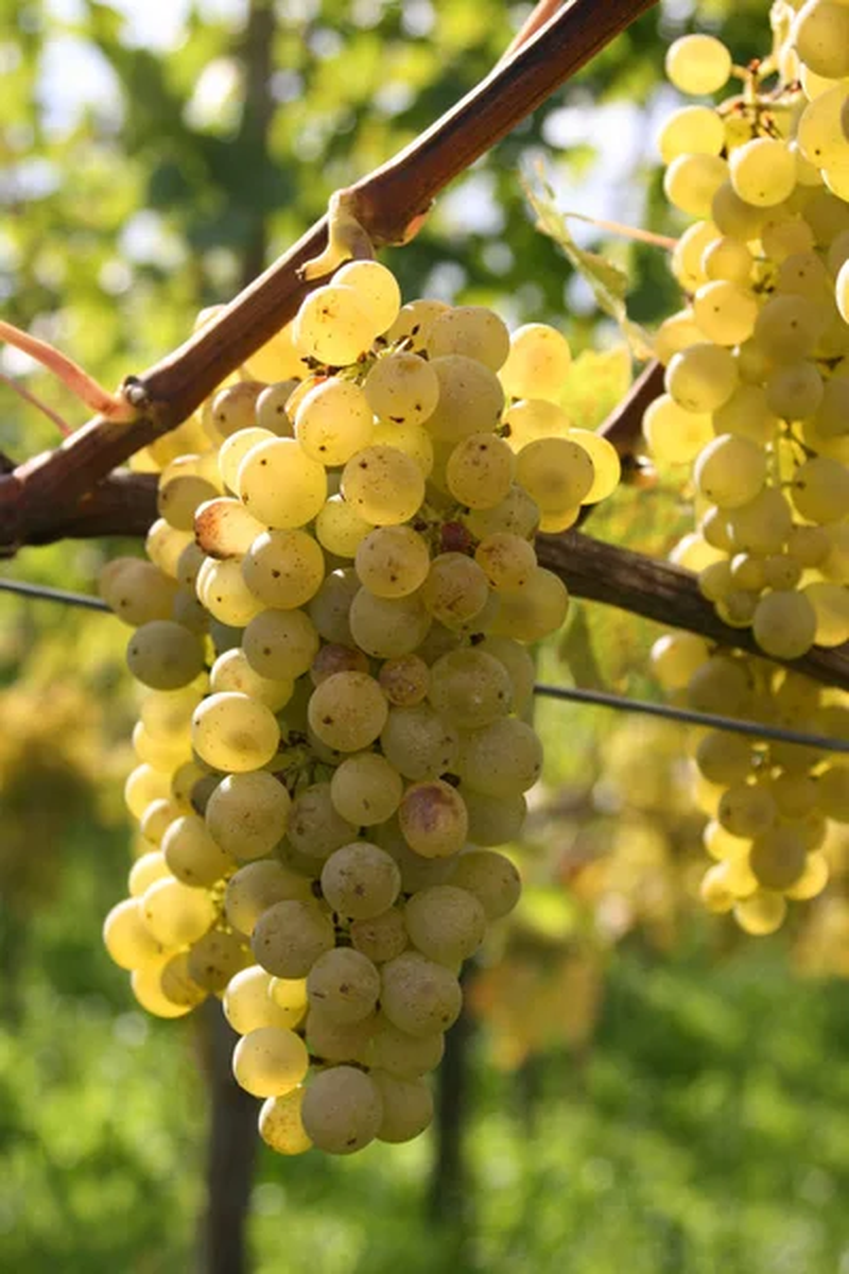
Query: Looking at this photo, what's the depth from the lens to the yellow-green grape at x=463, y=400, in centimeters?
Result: about 40.9 centimeters
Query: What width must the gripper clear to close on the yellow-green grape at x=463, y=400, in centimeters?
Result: about 1.5 centimeters
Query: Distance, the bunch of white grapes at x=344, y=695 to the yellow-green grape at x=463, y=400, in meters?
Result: about 0.058 meters
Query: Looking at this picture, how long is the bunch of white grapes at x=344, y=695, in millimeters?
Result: about 163 millimeters
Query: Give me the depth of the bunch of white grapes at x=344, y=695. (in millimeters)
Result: about 404 millimeters
